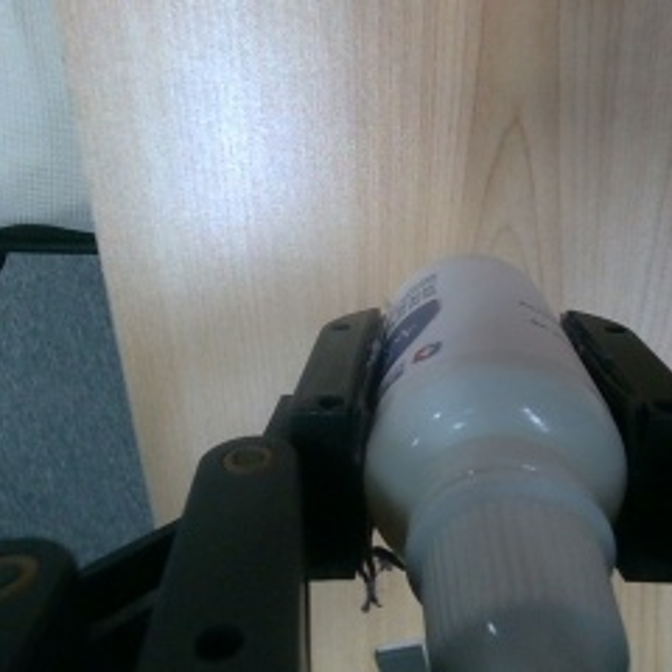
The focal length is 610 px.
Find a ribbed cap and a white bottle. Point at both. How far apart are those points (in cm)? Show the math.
Ribbed cap: pixel (513, 536), depth ~ 6.0 cm
White bottle: pixel (497, 460), depth ~ 6.7 cm
Offset in the image plane ~ 0.6 cm
Depth offset = 6.7 - 6.0 = 0.7 cm
Total distance = sqrt(offset in the image plane**2 + depth offset**2) = sqrt(0.6**2 + 0.7**2) = 0.9 cm
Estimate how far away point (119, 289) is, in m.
0.19
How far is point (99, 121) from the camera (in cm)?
17.2
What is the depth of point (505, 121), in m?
0.17
